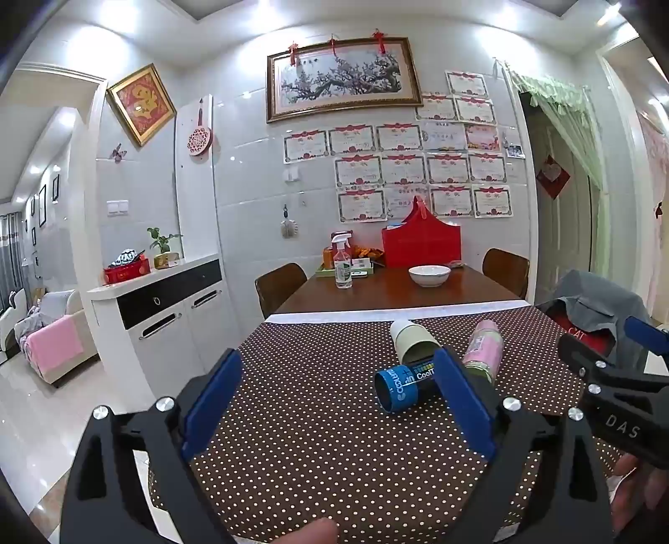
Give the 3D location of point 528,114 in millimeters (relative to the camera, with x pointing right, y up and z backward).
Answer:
(1906, 1642, -1610)

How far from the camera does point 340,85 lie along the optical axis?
126.9 cm

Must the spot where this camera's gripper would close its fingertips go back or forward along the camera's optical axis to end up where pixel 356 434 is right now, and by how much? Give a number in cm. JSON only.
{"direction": "forward", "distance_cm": 18.4}

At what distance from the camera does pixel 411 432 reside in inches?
12.02

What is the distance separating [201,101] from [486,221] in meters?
2.160

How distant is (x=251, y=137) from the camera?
143.8 centimetres

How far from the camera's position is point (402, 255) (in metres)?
1.306

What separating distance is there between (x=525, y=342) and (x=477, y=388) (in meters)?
0.537

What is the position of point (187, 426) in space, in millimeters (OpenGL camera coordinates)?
(-46, -45, -61)

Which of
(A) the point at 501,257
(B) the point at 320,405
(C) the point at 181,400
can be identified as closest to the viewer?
(C) the point at 181,400

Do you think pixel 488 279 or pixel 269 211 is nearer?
pixel 488 279

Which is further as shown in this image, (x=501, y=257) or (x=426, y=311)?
(x=501, y=257)

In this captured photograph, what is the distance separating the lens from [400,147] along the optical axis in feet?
4.396

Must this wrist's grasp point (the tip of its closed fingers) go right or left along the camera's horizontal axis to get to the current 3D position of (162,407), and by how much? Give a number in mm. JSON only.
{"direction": "left", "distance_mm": 57}

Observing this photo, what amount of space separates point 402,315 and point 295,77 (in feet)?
5.242

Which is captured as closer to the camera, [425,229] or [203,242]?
[425,229]

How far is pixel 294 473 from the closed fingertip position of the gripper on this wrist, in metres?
0.243

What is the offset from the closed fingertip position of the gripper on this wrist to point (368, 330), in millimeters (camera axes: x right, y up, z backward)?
(81, -93, -516)

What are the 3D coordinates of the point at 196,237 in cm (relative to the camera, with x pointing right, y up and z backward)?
(-100.1, 30.9, -163.5)

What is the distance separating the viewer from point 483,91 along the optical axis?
113.2 centimetres

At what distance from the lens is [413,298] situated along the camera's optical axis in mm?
852

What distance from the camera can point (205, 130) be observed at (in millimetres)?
1388

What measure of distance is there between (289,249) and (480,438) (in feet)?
5.191

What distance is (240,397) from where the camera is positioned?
410mm

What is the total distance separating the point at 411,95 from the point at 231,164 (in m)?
1.241

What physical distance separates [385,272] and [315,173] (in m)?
0.732

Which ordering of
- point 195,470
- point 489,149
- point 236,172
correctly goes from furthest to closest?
1. point 236,172
2. point 489,149
3. point 195,470
